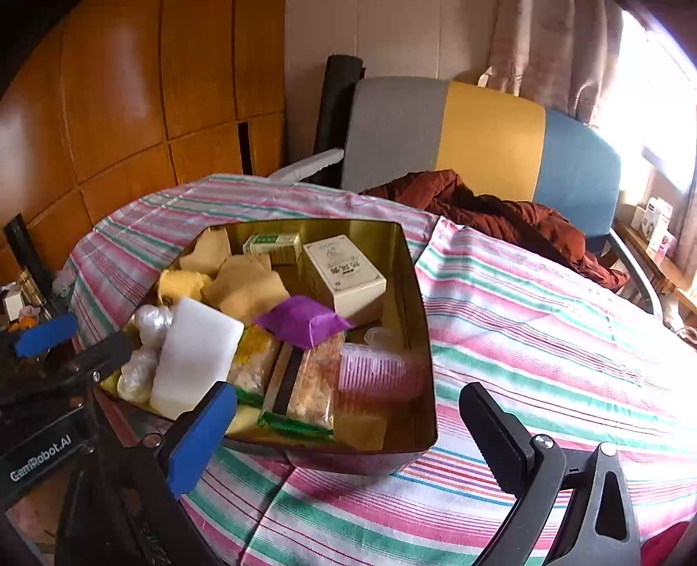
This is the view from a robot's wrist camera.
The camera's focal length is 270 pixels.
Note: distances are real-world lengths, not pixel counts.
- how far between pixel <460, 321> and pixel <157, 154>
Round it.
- around 107 cm
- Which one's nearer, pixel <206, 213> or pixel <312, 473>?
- pixel <312, 473>
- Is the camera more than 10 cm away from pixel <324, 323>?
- yes
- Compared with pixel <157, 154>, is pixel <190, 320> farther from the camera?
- no
